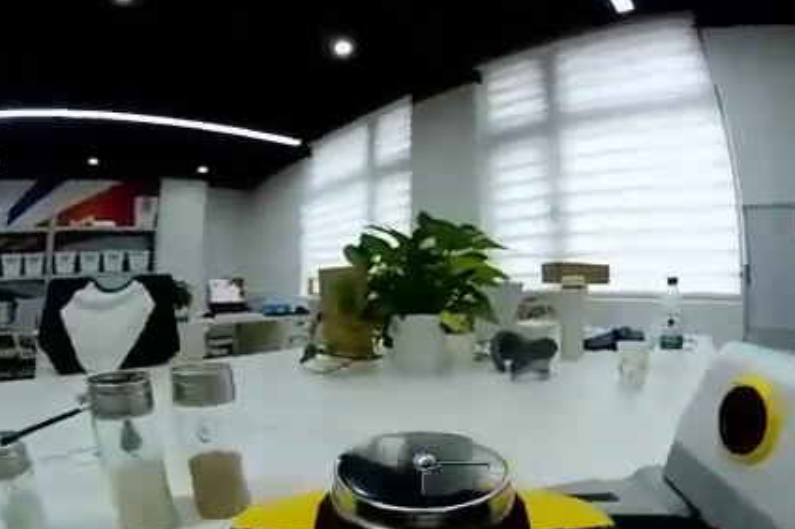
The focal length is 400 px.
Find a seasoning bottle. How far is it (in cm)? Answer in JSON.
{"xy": [201, 389], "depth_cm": 25.8}
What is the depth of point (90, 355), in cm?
79.2
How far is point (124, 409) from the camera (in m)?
0.210
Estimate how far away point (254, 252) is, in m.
5.061
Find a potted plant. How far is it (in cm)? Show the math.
Location: (432, 272)
Endpoints: (361, 309), (502, 272)
Size in the image = sqrt((502 - 361)^2 + (309 - 272)^2) = 146 px
Actual size: about 33.5 cm
Depth = focal length * actual size / size in the image = 400 * 33.5 / 146 = 91.8 cm
